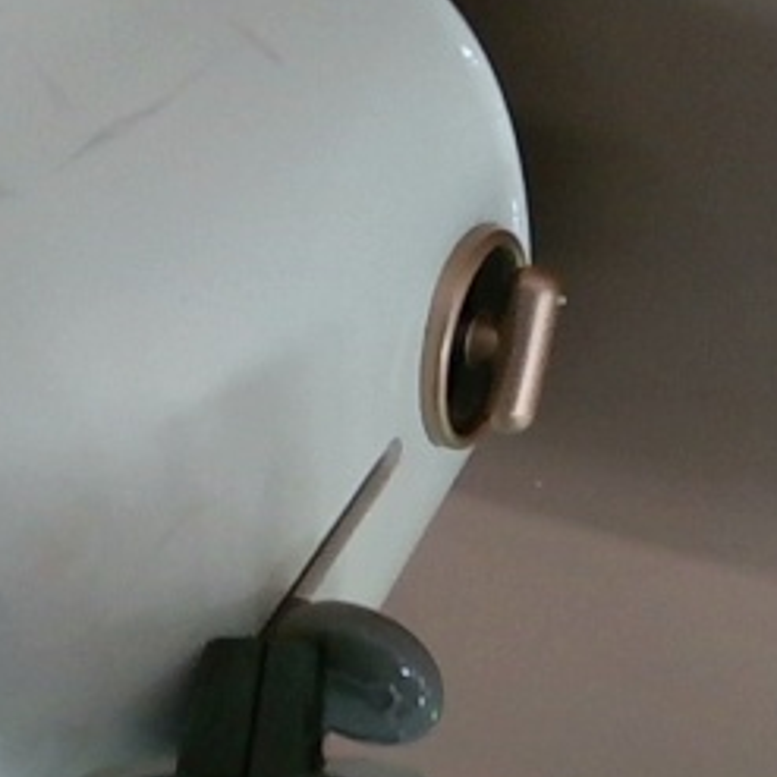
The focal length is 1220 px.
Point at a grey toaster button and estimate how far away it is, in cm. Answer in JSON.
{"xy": [372, 668], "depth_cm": 15.2}
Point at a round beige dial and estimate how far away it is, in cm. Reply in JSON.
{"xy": [489, 341], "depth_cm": 20.9}
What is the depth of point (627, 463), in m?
0.275
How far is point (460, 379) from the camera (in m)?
0.207
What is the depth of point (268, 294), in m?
0.163
